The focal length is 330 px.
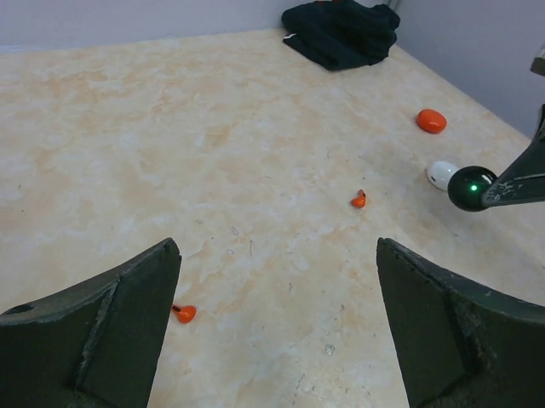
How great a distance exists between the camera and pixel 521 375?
0.201ft

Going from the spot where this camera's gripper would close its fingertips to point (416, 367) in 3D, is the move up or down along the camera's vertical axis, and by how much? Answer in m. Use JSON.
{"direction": "down", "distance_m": 0.033}

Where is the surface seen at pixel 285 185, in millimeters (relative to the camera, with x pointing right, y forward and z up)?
(11, 404, 23)

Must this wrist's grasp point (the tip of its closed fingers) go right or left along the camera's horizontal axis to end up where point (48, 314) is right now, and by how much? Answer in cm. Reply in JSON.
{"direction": "left", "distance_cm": 4.8}

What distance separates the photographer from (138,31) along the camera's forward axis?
0.530 meters

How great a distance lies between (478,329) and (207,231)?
0.953ft

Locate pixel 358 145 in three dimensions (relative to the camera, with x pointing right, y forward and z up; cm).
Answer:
(12.0, 48.7, 8.6)

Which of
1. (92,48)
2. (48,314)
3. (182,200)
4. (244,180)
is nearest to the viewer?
(48,314)

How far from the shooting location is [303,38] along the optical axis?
0.626m

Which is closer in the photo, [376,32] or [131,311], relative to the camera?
[131,311]

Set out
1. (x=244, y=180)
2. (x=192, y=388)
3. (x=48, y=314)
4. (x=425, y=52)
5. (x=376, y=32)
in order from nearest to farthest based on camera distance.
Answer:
(x=48, y=314), (x=192, y=388), (x=244, y=180), (x=376, y=32), (x=425, y=52)

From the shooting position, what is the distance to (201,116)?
0.452 meters

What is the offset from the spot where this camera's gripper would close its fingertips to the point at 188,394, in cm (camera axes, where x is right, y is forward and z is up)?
(-6.7, 9.8, -12.4)

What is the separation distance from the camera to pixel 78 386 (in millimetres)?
74

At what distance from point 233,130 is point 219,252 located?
0.622ft

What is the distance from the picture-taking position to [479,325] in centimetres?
7.4

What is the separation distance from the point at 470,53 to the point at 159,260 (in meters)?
0.823

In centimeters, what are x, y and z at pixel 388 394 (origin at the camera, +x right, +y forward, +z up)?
(9.5, 27.8, -16.1)

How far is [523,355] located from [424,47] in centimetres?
88.0

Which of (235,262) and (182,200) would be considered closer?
(235,262)

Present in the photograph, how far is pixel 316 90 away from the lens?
1.833ft

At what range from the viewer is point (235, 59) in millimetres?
567

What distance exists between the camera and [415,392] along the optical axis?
106 millimetres

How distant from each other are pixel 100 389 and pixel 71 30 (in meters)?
0.556

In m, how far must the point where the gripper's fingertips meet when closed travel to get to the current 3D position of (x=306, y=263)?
0.200

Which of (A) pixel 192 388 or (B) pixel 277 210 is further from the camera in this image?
(B) pixel 277 210

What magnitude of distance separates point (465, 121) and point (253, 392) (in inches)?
23.13
